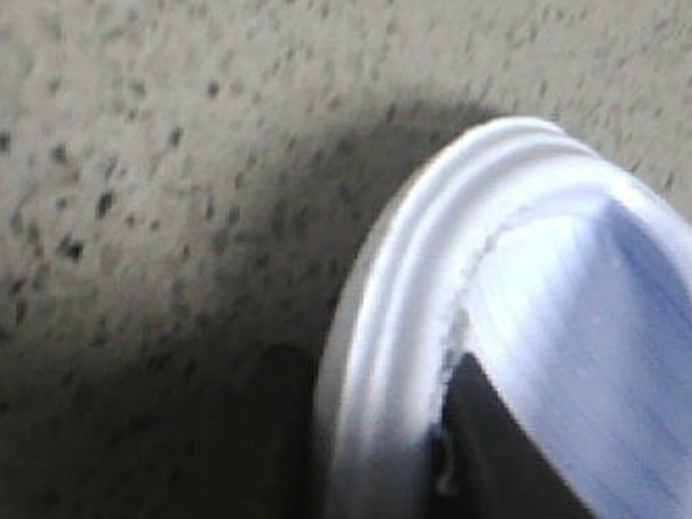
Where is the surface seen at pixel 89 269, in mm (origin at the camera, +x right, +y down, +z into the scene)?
(-29, 1, 118)

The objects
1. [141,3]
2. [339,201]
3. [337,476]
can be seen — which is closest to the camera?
[337,476]

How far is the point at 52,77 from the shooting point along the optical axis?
113mm

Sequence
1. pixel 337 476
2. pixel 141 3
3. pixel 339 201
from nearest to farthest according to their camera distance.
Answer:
1. pixel 337 476
2. pixel 141 3
3. pixel 339 201

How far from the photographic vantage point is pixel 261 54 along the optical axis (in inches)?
5.17

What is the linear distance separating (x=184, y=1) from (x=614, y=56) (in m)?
0.093

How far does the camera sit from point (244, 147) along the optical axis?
13.1cm

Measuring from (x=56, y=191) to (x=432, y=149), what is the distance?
0.061 meters

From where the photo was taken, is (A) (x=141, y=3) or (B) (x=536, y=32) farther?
(B) (x=536, y=32)

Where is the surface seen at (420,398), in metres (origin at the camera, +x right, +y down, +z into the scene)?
(0.007, 0.013, 0.099)

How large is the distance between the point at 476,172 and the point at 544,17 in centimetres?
6.2

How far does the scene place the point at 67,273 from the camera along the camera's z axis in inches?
4.57

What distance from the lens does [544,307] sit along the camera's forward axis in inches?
5.39

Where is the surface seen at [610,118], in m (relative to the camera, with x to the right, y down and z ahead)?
(0.049, -0.026, 0.185)

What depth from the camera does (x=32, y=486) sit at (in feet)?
0.379

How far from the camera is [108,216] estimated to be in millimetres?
119

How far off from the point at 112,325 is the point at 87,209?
0.55 inches

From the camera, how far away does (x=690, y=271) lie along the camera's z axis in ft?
0.458

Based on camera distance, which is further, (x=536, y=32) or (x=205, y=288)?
(x=536, y=32)

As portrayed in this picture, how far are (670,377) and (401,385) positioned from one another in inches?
2.14

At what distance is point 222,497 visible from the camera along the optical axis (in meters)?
0.084

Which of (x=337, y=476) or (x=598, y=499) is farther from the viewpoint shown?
(x=598, y=499)
